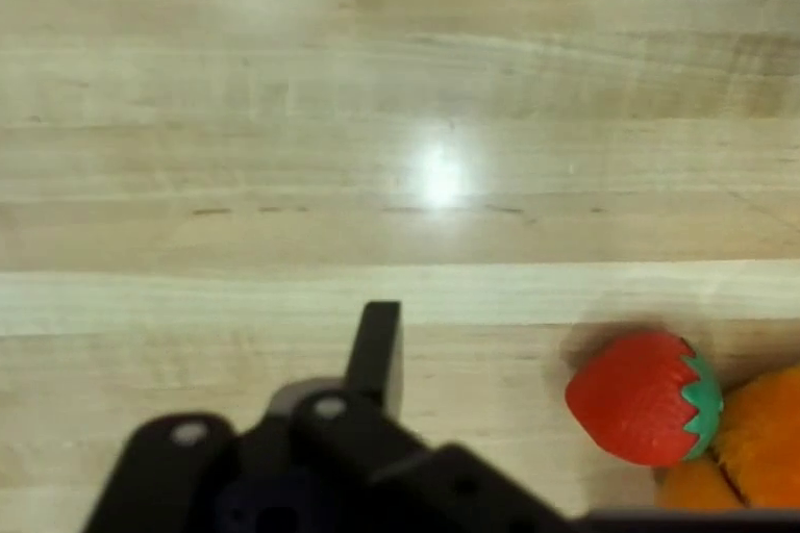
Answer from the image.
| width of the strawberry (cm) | 4.7 |
